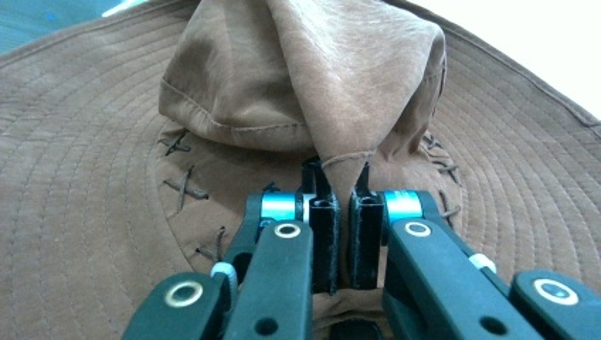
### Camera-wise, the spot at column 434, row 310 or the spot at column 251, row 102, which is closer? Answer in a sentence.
The spot at column 434, row 310 is nearer.

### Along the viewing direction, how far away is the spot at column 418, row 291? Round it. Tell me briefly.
Somewhere near 0.06 metres.

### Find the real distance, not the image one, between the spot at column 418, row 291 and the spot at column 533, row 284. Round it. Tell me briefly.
Straight line: 0.02 metres.

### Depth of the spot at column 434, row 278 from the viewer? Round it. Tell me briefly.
Somewhere near 0.06 metres.

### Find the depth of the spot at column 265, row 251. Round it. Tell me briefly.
Looks like 0.07 metres.

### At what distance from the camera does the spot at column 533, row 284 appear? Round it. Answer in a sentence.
The spot at column 533, row 284 sits about 0.06 metres away.

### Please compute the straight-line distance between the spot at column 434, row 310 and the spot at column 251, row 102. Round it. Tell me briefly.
approx 0.12 metres

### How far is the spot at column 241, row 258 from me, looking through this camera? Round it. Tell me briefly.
0.07 metres or so.

